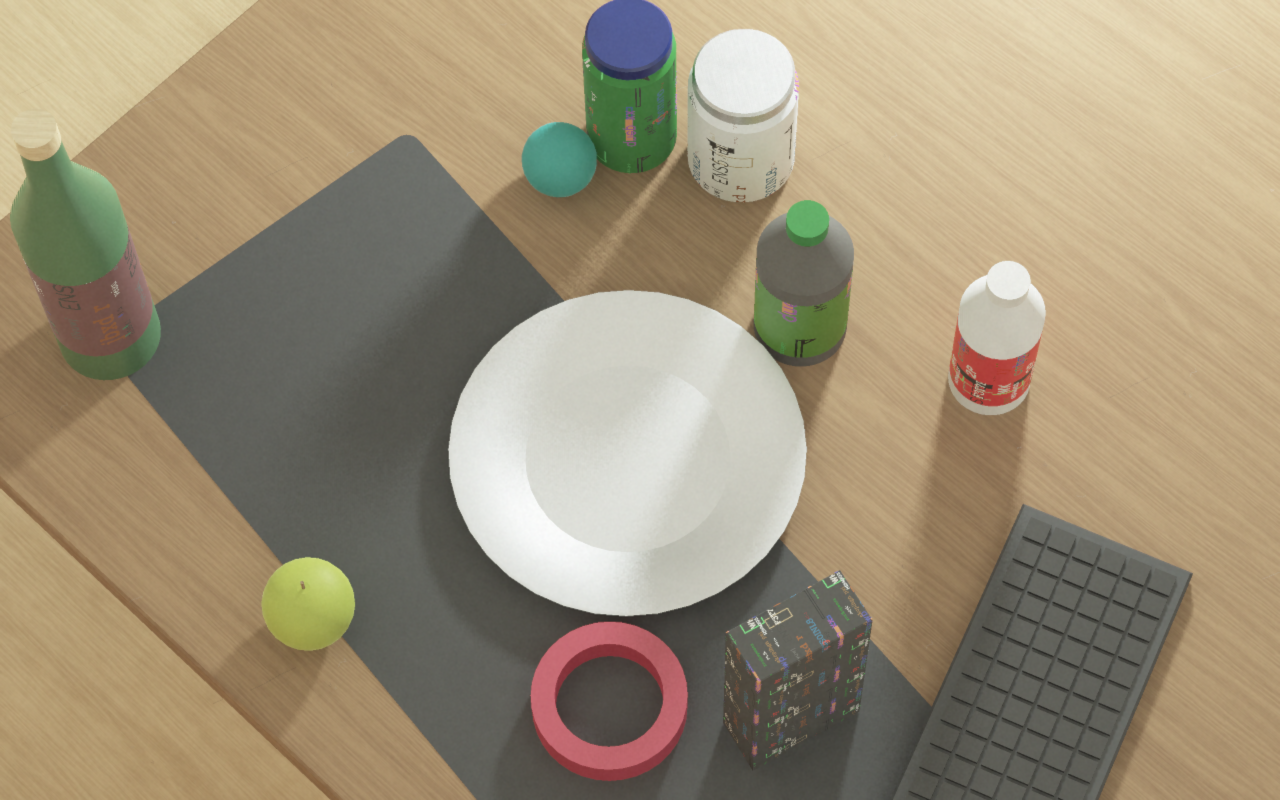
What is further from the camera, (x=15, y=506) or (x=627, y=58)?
(x=15, y=506)

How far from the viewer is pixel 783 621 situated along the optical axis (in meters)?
2.04

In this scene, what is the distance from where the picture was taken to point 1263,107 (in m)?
2.40

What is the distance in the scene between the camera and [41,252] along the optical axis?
2.15m

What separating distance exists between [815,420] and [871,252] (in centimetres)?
14.6

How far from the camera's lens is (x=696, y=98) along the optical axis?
2.28 metres

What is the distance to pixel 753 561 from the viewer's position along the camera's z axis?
87.61 inches

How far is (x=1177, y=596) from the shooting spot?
221.5cm

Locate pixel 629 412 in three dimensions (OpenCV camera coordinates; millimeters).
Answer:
(-8, 9, 2294)

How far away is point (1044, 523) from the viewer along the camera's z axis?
223.7 centimetres

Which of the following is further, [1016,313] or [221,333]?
[221,333]

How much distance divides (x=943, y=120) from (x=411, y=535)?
0.53 metres

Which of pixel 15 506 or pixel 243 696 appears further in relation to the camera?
pixel 15 506

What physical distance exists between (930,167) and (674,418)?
28.8cm

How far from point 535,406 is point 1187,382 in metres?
0.48

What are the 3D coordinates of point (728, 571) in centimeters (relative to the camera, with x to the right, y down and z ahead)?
(6.3, 12.2, 222.4)

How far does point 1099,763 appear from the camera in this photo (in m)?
2.16
